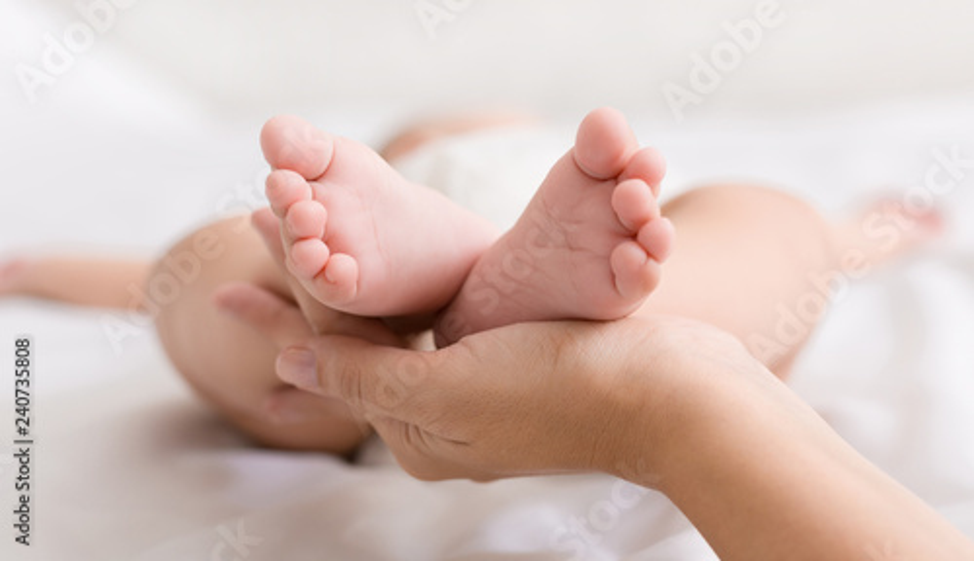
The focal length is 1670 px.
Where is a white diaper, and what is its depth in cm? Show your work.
Position in the image: (487, 168)
Endpoints: (400, 172), (569, 147)
Size in the image = sqrt((569 - 400)^2 + (172 - 147)^2) = 171 px
True size: about 6.5 cm
Distance from the camera = focal length * true size / size in the image = 1670 * 6.5 / 171 = 63.5 cm
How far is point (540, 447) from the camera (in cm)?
44.4
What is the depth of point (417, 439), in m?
0.464
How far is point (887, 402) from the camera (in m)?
0.554
